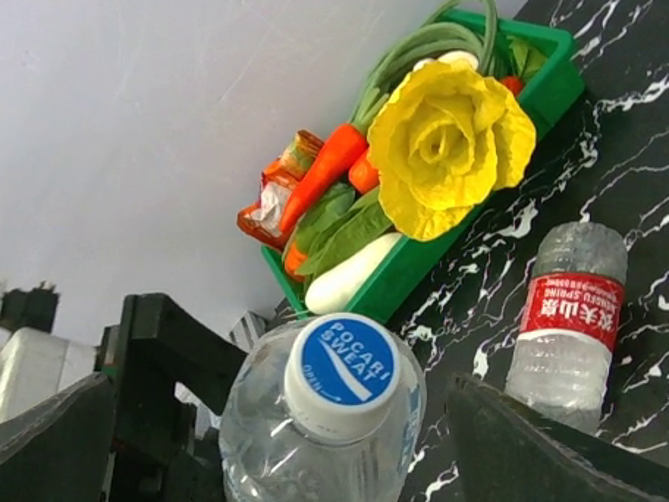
(1) How far should the hand move laterally to line up with the bottle at (324, 407)?
Solution: Probably 0.4 inches to the right.
